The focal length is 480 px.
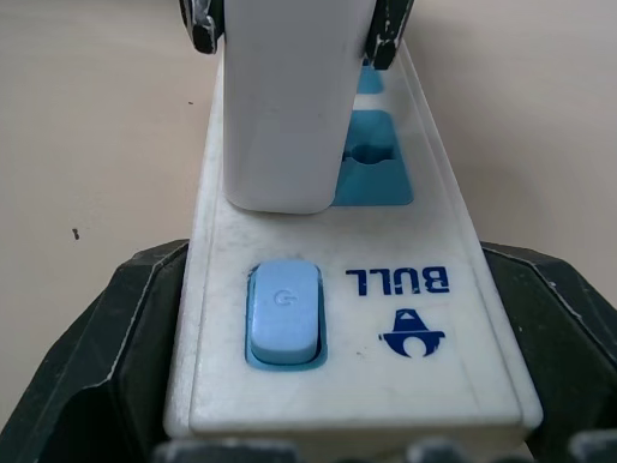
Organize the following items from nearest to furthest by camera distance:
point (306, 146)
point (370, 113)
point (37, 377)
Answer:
point (37, 377) < point (306, 146) < point (370, 113)

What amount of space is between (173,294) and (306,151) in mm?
33

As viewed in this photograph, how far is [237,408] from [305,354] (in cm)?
1.2

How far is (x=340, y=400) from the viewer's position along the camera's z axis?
0.227 ft

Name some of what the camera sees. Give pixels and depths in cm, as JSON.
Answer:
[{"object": "switch", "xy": [283, 313], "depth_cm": 7.3}, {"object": "strip", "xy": [335, 318], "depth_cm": 7.6}]

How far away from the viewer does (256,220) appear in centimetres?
8.7

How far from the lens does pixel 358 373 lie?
0.072m

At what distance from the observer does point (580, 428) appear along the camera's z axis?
6.4 centimetres

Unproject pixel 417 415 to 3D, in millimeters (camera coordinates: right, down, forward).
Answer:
(15, 26, 69)

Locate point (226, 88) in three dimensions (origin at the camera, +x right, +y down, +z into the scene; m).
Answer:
(-0.013, -0.023, 0.075)

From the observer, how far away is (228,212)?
0.088m

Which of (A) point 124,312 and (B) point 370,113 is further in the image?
(B) point 370,113

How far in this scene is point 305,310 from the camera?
0.241ft

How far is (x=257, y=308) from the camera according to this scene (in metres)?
0.073

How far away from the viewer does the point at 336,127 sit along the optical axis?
78 mm

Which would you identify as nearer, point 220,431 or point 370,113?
point 220,431

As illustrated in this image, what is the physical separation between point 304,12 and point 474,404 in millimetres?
61

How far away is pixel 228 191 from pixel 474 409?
54 millimetres
